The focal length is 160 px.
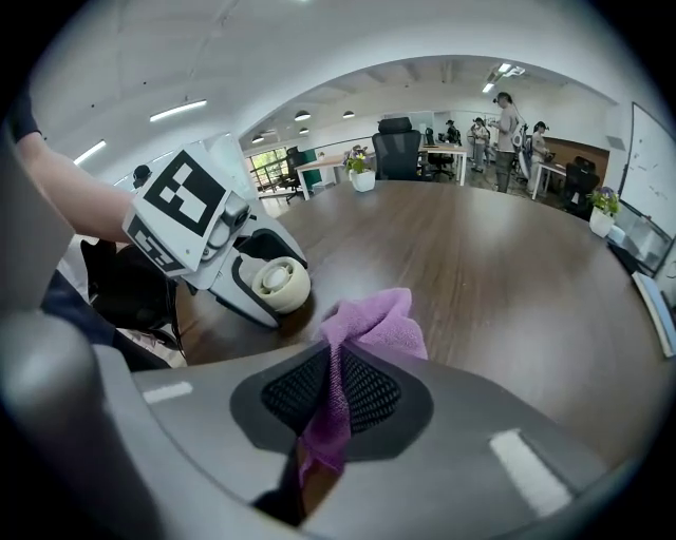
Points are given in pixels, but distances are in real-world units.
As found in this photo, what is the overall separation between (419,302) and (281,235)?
0.194 metres

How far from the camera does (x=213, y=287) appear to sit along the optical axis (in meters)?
0.128

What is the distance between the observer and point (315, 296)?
216mm

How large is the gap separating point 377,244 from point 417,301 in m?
0.133

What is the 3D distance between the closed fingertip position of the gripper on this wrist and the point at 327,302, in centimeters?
9.8

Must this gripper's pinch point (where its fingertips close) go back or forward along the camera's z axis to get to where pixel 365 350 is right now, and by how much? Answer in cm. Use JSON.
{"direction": "back", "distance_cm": 2.6}

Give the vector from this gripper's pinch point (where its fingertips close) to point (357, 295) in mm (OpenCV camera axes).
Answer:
(32, -12, 95)

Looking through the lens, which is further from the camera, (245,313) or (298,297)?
(298,297)

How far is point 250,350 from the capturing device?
0.167 meters

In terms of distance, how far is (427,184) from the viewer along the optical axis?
514 millimetres

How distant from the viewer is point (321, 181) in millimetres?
3173

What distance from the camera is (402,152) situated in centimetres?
140.2

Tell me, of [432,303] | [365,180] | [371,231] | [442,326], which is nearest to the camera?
[442,326]

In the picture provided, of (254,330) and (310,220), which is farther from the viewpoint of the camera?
(310,220)

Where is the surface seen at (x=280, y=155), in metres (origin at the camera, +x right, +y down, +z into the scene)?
(-2.218, -4.166, 5.243)

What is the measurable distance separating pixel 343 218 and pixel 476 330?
34.9 cm

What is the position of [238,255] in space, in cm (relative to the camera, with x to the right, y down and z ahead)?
(-10.6, -0.9, 15.4)

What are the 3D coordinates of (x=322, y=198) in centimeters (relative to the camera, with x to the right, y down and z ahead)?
(-5.8, -24.5, 57.2)

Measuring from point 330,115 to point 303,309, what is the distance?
7.207 metres

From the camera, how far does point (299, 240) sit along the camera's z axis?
351 mm

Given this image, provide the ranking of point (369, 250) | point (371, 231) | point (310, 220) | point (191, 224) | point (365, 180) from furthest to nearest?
point (365, 180) > point (310, 220) > point (371, 231) > point (369, 250) > point (191, 224)

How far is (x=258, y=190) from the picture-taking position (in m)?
4.916

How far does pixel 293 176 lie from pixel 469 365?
12.768 ft

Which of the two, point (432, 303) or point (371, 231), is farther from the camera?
point (371, 231)

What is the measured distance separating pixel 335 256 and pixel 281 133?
7033 millimetres

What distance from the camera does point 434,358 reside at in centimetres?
12.4

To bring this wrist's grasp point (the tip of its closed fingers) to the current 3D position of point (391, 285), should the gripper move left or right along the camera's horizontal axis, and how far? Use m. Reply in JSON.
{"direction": "right", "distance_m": 0.077}
